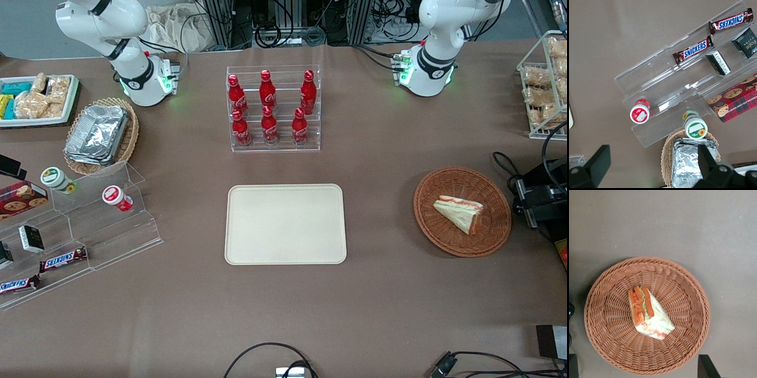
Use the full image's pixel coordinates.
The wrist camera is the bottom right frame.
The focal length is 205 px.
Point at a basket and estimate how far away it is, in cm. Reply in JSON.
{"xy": [606, 321], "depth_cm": 51.9}
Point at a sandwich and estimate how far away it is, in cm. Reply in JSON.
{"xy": [648, 312], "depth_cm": 40.6}
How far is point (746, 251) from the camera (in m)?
0.495
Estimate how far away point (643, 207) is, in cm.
46.6
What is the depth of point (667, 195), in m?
0.461
